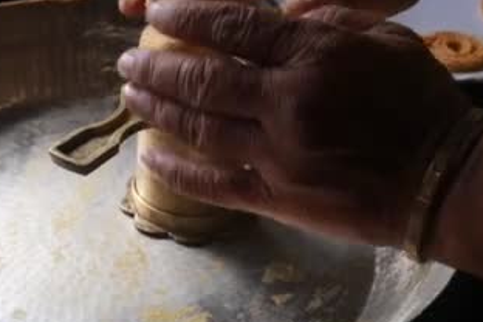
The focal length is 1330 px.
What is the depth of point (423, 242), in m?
0.58
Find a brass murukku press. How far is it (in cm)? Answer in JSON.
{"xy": [144, 183], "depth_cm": 71.3}
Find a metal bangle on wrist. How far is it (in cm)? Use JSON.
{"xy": [441, 177], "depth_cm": 56.7}
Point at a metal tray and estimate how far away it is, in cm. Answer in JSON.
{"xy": [31, 236], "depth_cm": 71.5}
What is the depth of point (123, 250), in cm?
70.8
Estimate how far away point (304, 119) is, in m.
0.57
